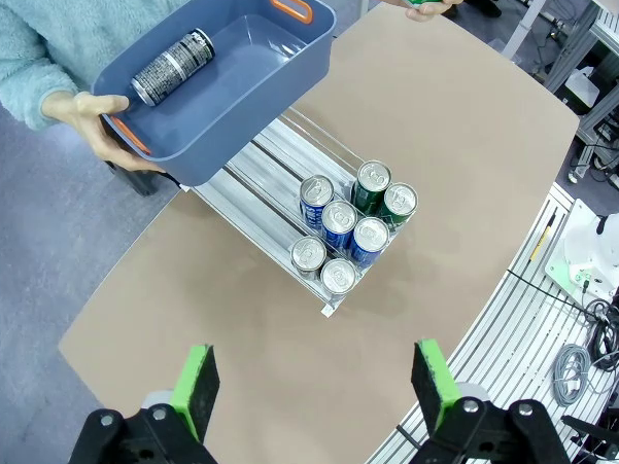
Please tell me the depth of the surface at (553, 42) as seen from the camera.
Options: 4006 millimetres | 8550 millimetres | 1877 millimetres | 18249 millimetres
1877 millimetres
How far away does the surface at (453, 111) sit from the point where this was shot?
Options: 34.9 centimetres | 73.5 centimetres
73.5 centimetres
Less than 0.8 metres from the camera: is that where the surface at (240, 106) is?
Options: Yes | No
Yes
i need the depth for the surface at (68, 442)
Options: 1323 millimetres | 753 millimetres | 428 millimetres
1323 millimetres
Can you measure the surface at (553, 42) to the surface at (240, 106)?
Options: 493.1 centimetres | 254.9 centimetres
254.9 centimetres
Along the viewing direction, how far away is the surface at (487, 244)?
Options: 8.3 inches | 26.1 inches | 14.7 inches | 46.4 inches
26.1 inches
